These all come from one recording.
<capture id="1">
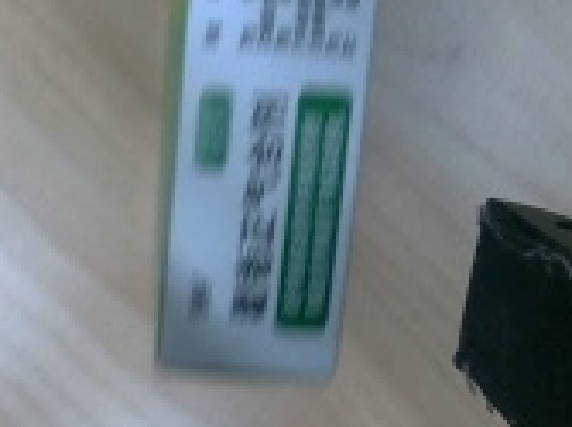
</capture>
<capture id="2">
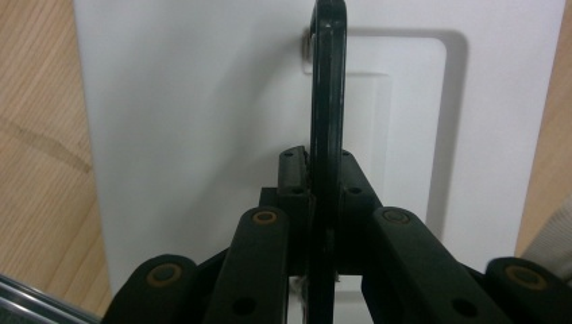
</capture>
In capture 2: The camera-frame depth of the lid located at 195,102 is 160mm.
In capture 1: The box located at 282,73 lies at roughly 109mm from the camera.
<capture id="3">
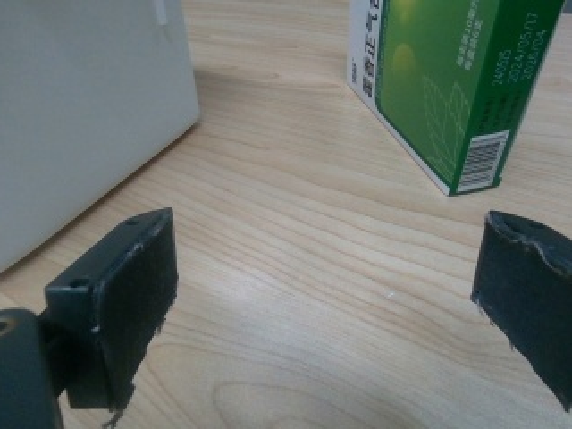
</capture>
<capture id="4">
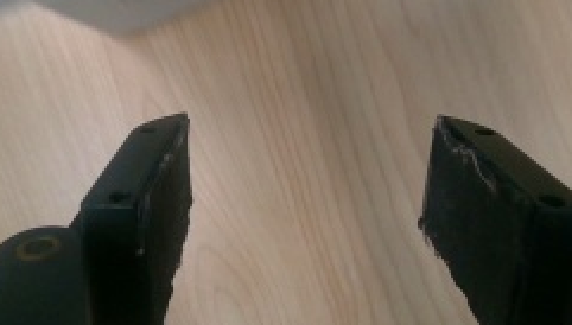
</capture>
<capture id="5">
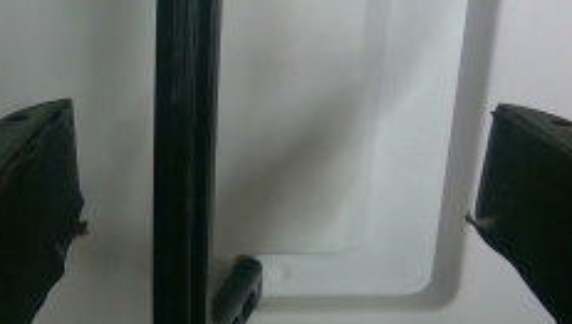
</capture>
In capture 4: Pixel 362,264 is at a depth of 250mm.
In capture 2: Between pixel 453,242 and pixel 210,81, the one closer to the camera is pixel 210,81.
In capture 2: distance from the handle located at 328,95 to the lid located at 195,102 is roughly 105mm
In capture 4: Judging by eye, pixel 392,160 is 246mm from the camera.
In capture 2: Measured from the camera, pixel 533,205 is 188mm away.
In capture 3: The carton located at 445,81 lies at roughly 170mm from the camera.
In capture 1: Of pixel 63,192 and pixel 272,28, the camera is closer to pixel 272,28.
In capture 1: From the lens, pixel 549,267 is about 91mm away.
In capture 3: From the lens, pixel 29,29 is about 140mm away.
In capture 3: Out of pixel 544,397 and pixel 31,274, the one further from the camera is pixel 31,274.
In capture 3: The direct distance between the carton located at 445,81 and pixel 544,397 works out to 127mm.
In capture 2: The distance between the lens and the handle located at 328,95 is 76mm.
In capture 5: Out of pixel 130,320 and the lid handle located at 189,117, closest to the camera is the lid handle located at 189,117.
